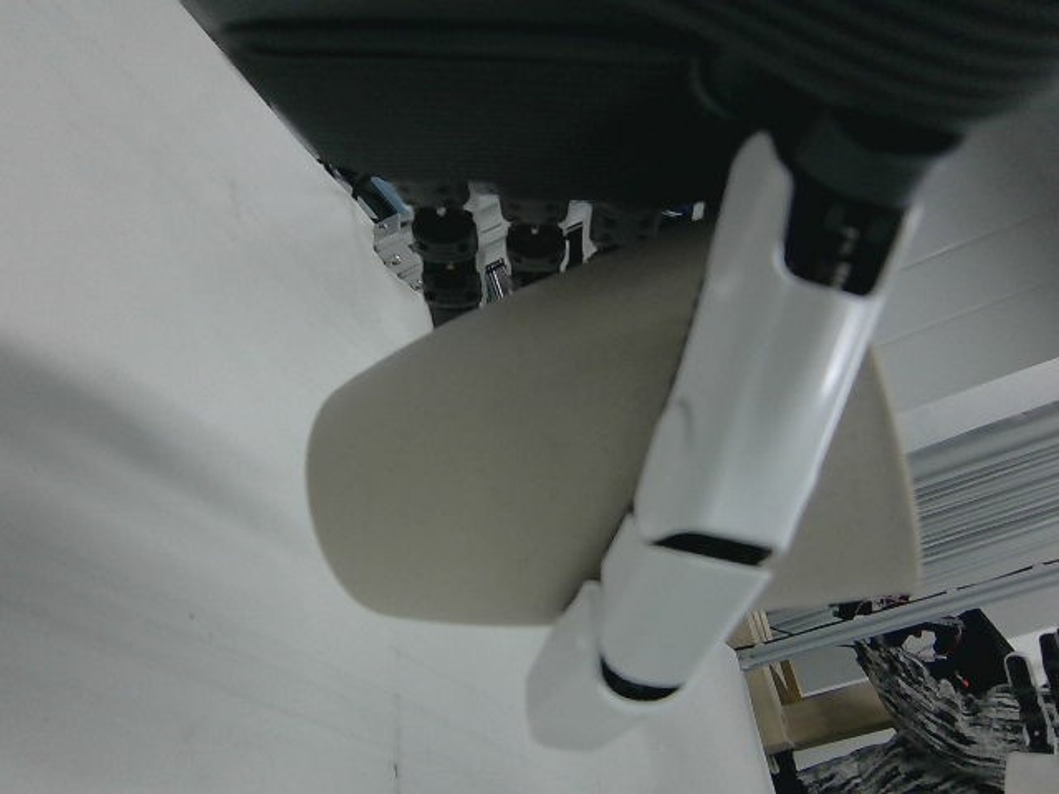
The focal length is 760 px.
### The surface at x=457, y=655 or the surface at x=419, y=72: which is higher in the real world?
surface at x=419, y=72

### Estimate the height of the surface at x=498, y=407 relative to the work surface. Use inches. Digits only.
8.0

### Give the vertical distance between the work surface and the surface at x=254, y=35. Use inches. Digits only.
8.2

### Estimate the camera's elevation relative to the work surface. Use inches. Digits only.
9.5

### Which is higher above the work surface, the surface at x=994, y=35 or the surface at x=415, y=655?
surface at x=994, y=35

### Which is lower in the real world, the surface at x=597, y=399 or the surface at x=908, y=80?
surface at x=597, y=399

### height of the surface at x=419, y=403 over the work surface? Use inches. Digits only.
7.5

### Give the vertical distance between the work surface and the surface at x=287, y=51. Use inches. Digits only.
8.2

